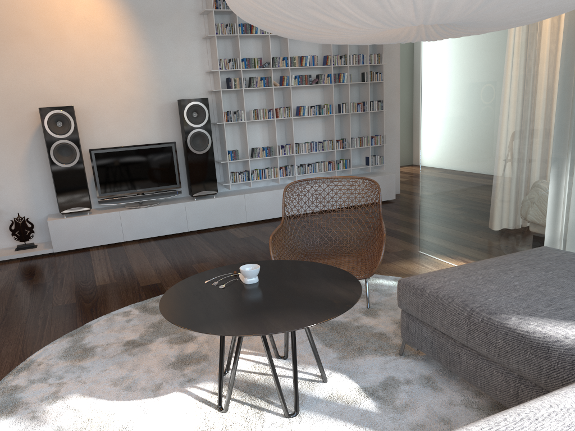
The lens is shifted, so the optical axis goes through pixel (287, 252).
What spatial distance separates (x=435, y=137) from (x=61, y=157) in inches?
130

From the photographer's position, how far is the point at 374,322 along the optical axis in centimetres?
280

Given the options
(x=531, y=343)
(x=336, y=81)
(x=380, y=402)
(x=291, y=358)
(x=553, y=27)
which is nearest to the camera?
(x=531, y=343)

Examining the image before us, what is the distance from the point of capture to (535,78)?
2.78m

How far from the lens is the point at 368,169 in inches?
237

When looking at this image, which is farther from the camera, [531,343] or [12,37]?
[12,37]

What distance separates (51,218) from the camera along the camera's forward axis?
15.5 feet

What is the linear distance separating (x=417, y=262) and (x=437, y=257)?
176 millimetres

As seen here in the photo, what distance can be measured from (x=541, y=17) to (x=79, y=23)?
13.9 ft

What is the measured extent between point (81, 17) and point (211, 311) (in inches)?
156

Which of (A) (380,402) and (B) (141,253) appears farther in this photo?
(B) (141,253)

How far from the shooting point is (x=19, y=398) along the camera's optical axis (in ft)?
7.48

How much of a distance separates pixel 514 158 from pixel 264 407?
6.98ft

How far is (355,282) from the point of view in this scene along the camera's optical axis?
6.97 feet

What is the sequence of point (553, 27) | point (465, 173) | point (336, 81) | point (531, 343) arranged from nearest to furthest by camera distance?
point (531, 343), point (553, 27), point (465, 173), point (336, 81)

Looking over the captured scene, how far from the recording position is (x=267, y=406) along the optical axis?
2089mm

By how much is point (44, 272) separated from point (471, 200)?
3.43m

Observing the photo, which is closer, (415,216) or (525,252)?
(525,252)

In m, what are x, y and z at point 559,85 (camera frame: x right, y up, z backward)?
(1.46, 0.90, -2.66)

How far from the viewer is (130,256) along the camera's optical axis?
4455 millimetres

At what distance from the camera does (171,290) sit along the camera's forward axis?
2.18 meters

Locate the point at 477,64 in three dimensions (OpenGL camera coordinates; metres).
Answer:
(1.20, 1.20, -3.15)

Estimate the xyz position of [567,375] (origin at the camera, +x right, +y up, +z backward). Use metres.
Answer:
(0.88, -0.38, -1.56)
